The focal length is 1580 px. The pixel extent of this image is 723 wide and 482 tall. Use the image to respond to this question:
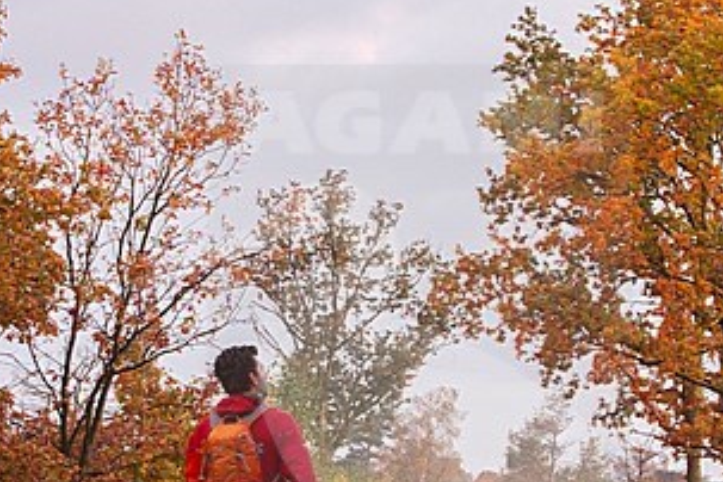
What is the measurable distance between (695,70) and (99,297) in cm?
1156

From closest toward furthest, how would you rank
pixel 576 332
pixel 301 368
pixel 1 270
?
1. pixel 1 270
2. pixel 576 332
3. pixel 301 368

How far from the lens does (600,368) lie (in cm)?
3128

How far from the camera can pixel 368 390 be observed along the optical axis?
6246 cm

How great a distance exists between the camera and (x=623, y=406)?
102 ft

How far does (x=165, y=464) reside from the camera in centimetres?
2985

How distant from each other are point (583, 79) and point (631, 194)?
11.8 feet

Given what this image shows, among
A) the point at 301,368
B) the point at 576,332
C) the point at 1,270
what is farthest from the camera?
the point at 301,368

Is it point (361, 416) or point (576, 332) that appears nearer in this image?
point (576, 332)

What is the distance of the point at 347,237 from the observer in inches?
2326

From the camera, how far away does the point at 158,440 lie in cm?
2909

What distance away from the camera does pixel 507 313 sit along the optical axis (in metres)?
32.3

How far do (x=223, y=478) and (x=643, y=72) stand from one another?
2212 cm

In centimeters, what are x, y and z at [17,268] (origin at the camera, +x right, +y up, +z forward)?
(-572, -46, 2626)

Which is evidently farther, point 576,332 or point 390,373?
point 390,373

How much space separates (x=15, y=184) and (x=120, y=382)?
16.8 ft

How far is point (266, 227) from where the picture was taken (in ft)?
124

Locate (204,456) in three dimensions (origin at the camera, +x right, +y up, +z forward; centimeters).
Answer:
(-90, -123, 895)

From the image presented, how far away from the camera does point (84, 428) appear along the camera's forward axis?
98.1ft

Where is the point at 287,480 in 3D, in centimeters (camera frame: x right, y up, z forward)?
(-41, -135, 882)

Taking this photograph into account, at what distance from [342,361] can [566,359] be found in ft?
99.8

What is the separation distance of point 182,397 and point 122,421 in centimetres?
123
